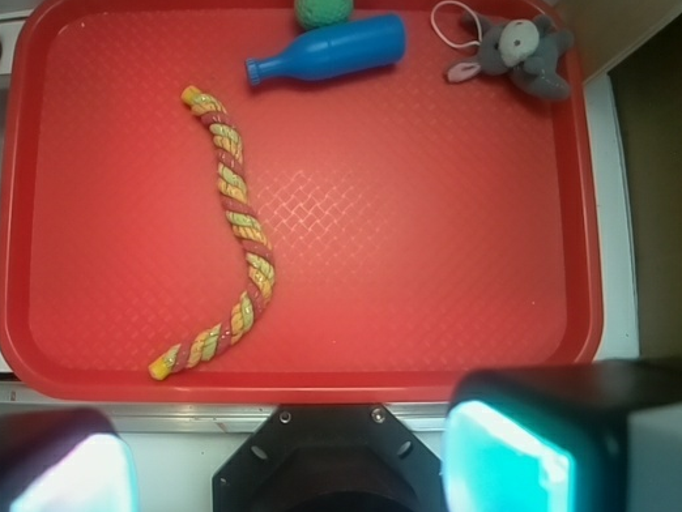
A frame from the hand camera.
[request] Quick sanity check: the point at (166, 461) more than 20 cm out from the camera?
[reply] Yes
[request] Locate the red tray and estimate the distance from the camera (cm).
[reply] (26, 160), 27 cm
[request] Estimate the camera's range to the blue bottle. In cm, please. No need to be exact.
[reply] 29 cm
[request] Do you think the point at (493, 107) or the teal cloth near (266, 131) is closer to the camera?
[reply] The camera can't see the teal cloth from here.
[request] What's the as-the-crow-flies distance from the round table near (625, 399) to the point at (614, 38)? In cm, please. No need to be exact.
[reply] This photo doesn't show any round table.
